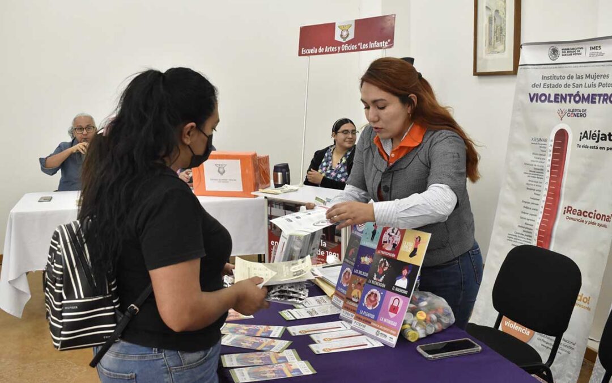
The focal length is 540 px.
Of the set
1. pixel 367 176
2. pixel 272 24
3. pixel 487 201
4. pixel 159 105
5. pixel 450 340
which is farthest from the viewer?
pixel 272 24

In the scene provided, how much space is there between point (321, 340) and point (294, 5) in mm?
4811

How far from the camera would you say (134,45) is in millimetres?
5344

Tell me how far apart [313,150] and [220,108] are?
43.6 inches

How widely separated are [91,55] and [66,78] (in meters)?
0.32

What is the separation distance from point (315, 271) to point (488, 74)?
2205 mm

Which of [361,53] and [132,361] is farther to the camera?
[361,53]

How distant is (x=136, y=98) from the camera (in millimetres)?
1099

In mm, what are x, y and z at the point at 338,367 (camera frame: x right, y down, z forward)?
(83, 451, 1388)

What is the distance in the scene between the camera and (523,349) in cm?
200

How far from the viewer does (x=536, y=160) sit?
8.80ft

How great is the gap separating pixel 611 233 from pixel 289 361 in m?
1.62

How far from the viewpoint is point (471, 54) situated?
12.5 ft

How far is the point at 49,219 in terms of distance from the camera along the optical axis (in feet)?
11.2

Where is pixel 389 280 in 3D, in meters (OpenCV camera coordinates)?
(0.24, 0.25, 1.53)

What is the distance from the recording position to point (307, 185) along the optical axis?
443 centimetres

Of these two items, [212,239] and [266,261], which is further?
[266,261]

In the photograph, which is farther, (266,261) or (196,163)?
(266,261)

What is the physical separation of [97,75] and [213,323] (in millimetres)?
4711

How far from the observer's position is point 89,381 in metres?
2.93

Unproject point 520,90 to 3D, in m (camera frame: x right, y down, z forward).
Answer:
(1.08, -0.51, 2.73)

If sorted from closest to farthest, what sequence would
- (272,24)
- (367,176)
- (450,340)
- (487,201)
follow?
(450,340), (367,176), (487,201), (272,24)

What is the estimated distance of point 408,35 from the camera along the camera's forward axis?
4.86 m
